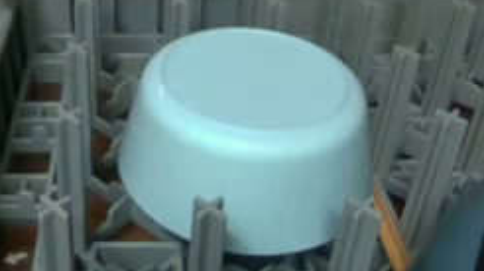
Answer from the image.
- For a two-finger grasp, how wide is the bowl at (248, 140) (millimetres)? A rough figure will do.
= 104
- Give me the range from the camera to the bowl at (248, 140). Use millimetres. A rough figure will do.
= 243
